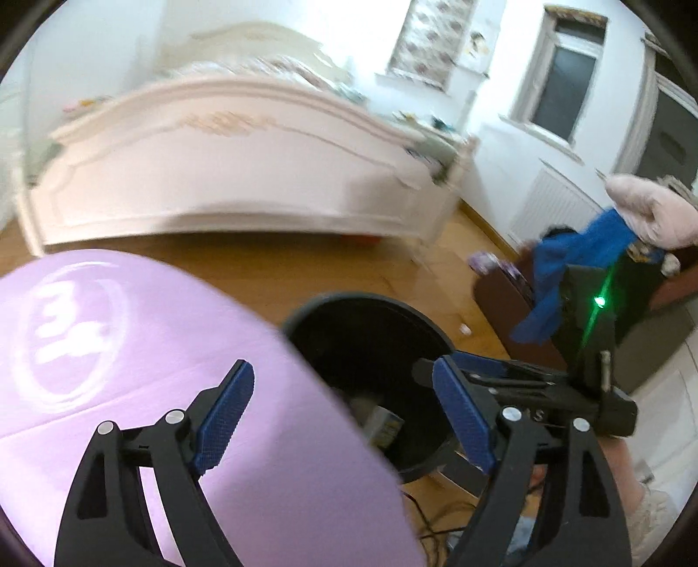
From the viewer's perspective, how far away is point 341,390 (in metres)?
0.556

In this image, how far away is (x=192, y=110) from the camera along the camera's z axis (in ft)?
1.898

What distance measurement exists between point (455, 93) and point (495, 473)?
2.826 meters

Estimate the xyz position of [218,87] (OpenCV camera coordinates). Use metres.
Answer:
(-0.359, -0.583, 0.547)

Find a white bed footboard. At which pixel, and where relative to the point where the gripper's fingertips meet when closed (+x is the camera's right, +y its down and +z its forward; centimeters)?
(218, 166), offset (-41.2, -44.6, 62.6)

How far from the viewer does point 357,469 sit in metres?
0.142

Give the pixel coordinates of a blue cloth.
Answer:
[580, 253]

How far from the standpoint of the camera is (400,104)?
7.206ft

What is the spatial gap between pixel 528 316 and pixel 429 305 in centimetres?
45.1

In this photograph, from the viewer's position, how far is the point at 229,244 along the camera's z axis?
1100 millimetres

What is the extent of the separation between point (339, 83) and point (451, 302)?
248.0 centimetres

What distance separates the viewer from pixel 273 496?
119 mm

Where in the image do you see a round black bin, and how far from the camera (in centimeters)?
[371,301], 42.4 centimeters

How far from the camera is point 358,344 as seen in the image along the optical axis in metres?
0.483

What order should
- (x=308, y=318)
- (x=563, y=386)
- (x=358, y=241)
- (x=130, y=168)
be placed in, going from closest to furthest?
(x=563, y=386), (x=308, y=318), (x=130, y=168), (x=358, y=241)

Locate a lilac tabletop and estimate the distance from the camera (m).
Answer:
(131, 371), 0.142 m

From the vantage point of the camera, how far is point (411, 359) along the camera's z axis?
1.499 ft

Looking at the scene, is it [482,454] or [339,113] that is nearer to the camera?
[482,454]

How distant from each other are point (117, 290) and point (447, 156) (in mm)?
1194

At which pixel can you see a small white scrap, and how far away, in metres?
[466,329], 1.101 metres

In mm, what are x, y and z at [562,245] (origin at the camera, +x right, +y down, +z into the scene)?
(802, -166, 734)

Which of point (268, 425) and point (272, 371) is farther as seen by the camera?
point (272, 371)
